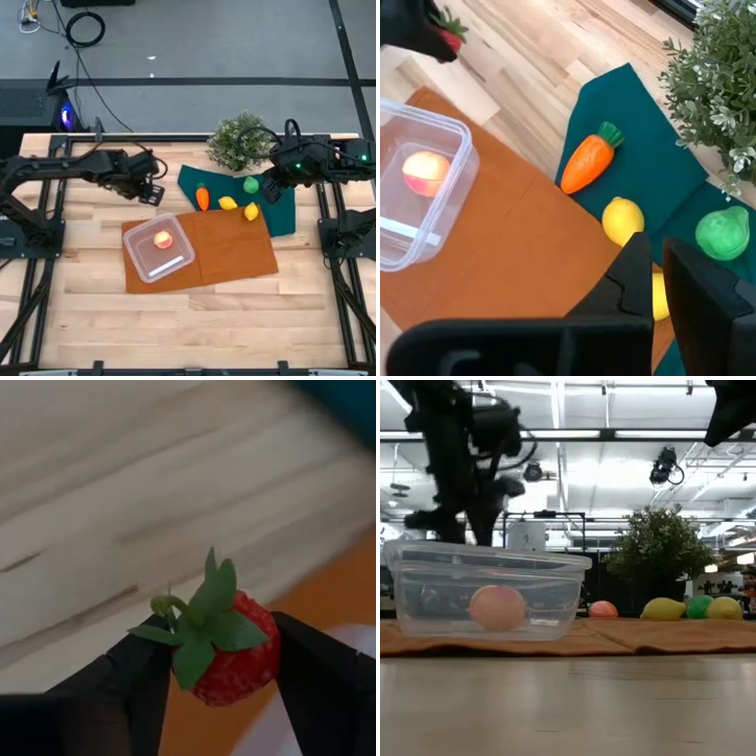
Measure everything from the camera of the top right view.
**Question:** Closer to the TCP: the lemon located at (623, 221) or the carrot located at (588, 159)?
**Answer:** lemon

